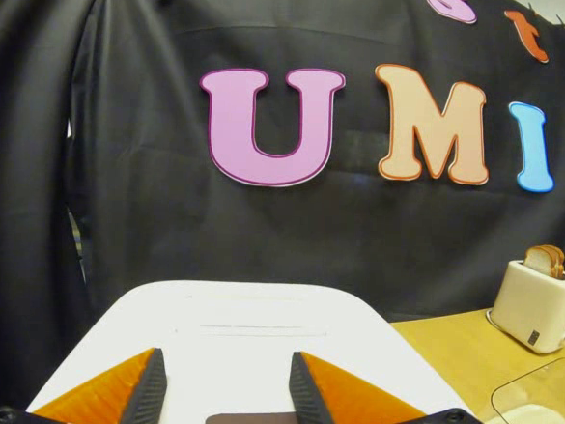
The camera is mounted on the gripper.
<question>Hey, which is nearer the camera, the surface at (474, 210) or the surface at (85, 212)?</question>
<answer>The surface at (85, 212) is closer.</answer>
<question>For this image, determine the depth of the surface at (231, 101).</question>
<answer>It's 24.9in away.</answer>
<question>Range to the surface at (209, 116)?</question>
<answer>Maybe 25.2in.</answer>
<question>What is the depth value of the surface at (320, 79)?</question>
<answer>Close to 24.2in.</answer>
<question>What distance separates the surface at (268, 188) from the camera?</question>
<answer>Approximately 25.3in.</answer>
